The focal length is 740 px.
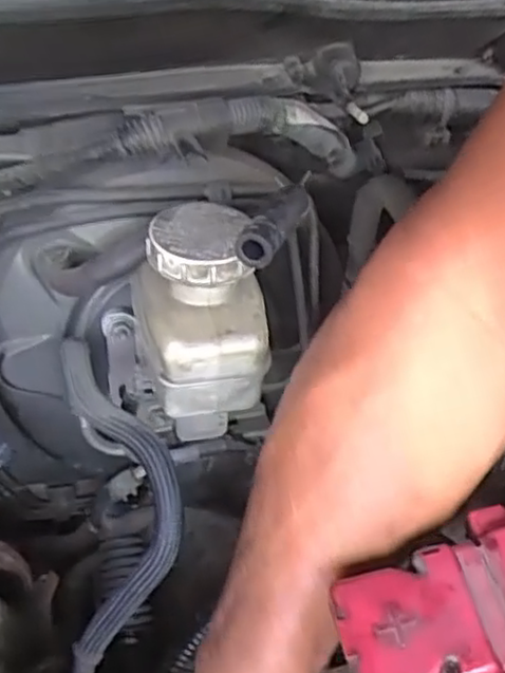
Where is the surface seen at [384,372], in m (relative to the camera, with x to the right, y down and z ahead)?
(0.053, 0.015, 0.297)

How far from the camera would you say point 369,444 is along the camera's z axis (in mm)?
305

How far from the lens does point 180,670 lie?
0.470 meters

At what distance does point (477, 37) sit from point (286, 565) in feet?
1.230

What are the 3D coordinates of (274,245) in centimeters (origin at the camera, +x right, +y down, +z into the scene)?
(0.9, -3.7, 30.5)

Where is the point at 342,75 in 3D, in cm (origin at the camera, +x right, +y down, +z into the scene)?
(5.6, -16.0, 46.9)

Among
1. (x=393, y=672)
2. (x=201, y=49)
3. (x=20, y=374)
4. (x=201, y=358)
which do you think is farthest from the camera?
(x=20, y=374)

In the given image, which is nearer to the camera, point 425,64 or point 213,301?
point 213,301

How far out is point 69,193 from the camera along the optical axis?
1.444 feet

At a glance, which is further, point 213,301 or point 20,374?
point 20,374

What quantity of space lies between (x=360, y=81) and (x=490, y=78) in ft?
0.319

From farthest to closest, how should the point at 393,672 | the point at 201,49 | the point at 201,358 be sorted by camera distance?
the point at 201,49, the point at 201,358, the point at 393,672

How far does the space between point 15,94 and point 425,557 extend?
332 millimetres

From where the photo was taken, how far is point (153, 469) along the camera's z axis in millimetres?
402

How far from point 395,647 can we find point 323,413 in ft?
0.316

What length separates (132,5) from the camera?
39.1 cm

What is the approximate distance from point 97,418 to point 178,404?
5.8cm

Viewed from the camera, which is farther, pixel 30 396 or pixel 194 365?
pixel 30 396

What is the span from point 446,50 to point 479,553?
35.2cm

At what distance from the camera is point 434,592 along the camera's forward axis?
290 mm

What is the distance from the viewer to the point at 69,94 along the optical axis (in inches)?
17.40

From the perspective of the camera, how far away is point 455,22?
1.573 ft

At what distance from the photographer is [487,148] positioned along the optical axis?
28.0 cm
